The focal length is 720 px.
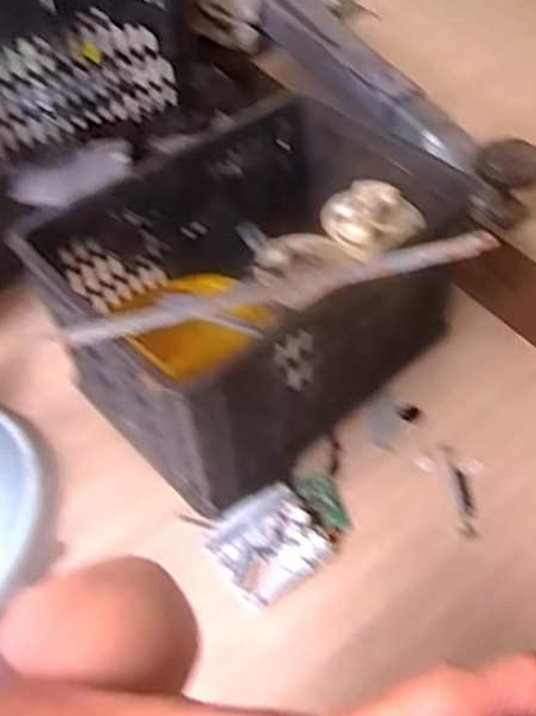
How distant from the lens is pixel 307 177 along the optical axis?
112.5 centimetres

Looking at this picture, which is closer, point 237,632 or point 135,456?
point 237,632

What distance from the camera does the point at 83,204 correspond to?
0.917 metres

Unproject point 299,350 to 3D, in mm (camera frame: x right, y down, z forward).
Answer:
(38, -10, 815)

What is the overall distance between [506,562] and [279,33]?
51.36 inches

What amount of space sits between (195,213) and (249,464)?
0.396 metres

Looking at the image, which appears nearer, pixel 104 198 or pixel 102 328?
pixel 102 328

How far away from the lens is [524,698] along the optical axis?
0.265 m

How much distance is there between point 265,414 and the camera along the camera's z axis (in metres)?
0.810

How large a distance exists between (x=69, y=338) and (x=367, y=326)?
359 mm

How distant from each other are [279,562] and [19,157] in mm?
671

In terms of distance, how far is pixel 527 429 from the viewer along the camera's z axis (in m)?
0.968

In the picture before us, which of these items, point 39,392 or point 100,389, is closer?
point 100,389

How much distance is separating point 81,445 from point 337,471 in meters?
0.352

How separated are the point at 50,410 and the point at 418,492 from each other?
0.542m

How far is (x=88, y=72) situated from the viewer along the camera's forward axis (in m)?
1.020

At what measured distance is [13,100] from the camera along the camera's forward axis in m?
1.008

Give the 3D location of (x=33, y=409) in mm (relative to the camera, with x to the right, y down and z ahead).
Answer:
(-334, 73, 1091)

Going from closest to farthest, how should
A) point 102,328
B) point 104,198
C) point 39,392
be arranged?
point 102,328 < point 104,198 < point 39,392

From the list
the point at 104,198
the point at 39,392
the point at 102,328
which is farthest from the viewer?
the point at 39,392

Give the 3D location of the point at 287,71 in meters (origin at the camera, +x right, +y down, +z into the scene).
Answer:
(0.050, -0.680, 1.688)

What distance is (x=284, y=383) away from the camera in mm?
812

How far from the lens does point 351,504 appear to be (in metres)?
0.920
